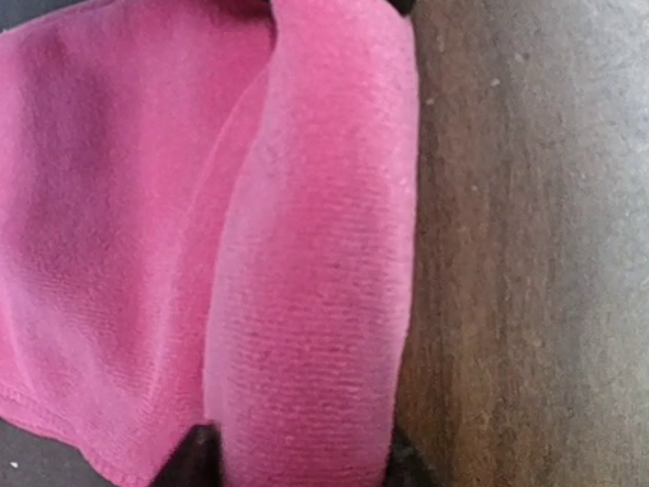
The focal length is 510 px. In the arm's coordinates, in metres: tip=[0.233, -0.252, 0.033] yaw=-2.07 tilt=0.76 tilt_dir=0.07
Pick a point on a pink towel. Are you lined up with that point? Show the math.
Pink towel: at (159, 182)
Where the gripper would land, going straight down: (294, 450)
Gap right in the picture: about -0.043 m
Gap up in the picture: about 0.061 m
Picture right, in the arm's axes = (cos(yaw), sin(yaw)) = (cos(-2.07), sin(-2.07)) = (-0.479, -0.878)
Picture up, in the arm's axes = (-sin(yaw), cos(yaw)) = (0.878, -0.479)
Move = gap right * picture right + gap up * picture up = -0.043 * (-0.479, -0.878) + 0.061 * (0.878, -0.479) = (0.074, 0.009) m
New position = tip + move = (0.233, -0.252) + (0.074, 0.009) = (0.307, -0.243) m
Distance to move = sqrt(0.074^2 + 0.009^2) = 0.075 m
Lined up (within 0.02 m)? 0.075 >= 0.02, so no
